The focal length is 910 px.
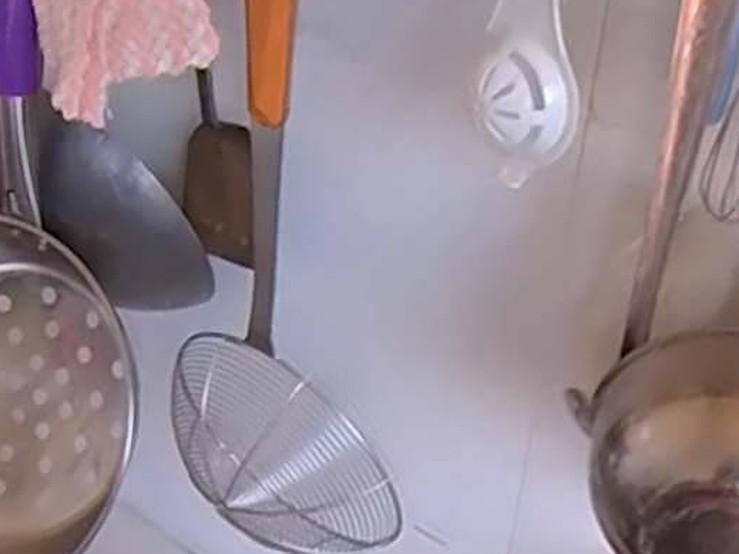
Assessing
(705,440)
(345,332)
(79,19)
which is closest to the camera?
(705,440)

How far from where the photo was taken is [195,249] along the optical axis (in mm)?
553

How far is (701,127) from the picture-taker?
0.322 metres

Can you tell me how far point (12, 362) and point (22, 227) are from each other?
114 millimetres

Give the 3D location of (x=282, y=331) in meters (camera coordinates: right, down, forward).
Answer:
(-0.053, 0.032, 0.543)

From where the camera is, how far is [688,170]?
33.1 cm

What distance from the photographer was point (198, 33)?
1.329 ft

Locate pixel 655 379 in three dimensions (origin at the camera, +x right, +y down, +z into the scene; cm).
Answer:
(10.1, 3.6, 34.2)

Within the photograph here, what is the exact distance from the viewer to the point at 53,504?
55.8 centimetres

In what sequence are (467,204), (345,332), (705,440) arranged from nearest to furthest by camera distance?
(705,440)
(467,204)
(345,332)

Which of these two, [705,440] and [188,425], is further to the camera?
[188,425]

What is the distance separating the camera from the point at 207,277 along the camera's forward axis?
579 millimetres

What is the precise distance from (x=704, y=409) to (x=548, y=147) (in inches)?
4.36

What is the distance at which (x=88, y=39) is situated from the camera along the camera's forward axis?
39.9 cm

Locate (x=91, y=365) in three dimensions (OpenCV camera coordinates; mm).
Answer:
(-178, 56, 569)

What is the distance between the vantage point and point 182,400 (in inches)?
21.42

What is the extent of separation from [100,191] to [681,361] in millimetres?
330

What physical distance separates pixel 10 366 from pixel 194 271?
142 mm

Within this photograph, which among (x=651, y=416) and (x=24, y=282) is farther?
(x=24, y=282)

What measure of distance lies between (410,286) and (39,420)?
263 mm

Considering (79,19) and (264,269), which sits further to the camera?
(264,269)

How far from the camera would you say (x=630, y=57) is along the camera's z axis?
402mm

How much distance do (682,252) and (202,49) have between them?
0.222 m
